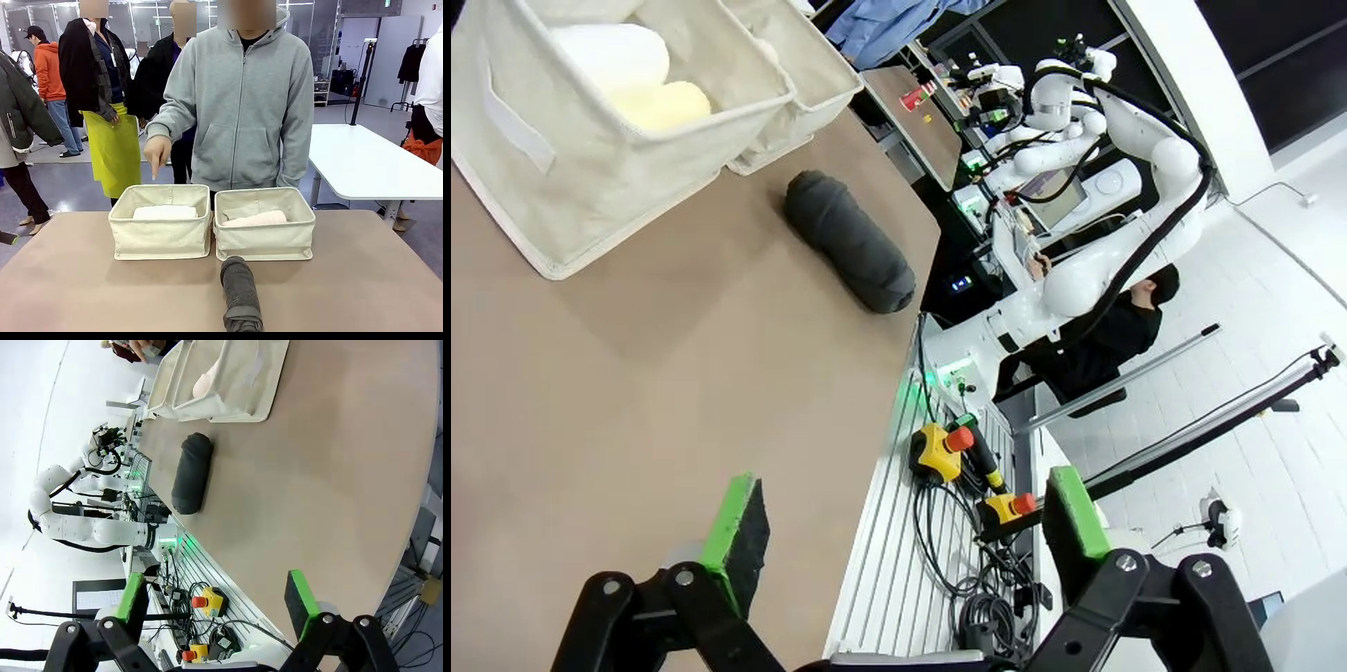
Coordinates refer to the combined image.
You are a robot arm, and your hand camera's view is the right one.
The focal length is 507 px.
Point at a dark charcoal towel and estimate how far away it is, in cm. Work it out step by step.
Pixel: (845, 242)
Edge pixels: (792, 178), (908, 304)
Apparent span = √((908 - 792)² + (304 - 178)²) = 171 px
Actual span ≈ 21.7 cm
Depth = focal length · actual span / apparent span = 507 · 21.7 / 171 = 64.3 cm
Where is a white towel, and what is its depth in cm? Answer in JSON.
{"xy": [609, 53], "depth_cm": 34.5}
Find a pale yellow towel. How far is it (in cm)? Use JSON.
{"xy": [666, 105], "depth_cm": 37.8}
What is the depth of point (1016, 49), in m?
3.878
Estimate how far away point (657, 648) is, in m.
0.090
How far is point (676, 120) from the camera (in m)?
0.382
